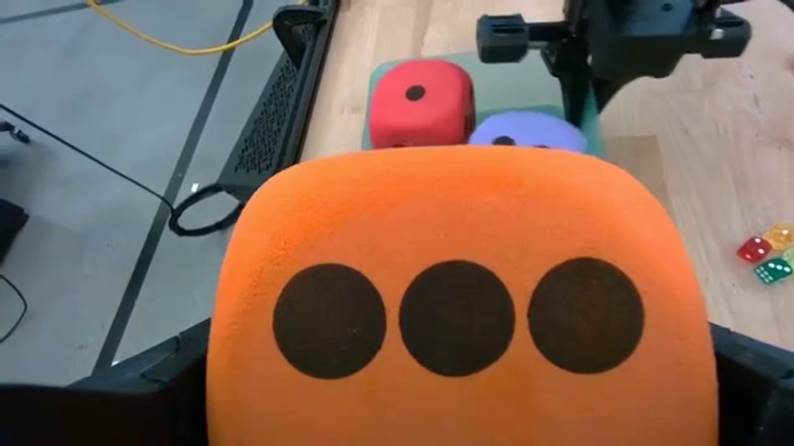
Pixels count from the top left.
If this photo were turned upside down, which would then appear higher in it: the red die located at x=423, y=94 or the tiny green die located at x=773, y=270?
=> the tiny green die
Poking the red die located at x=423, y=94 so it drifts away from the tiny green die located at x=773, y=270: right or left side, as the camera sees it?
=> right
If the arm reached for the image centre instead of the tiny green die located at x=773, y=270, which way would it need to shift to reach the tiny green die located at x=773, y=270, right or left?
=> right
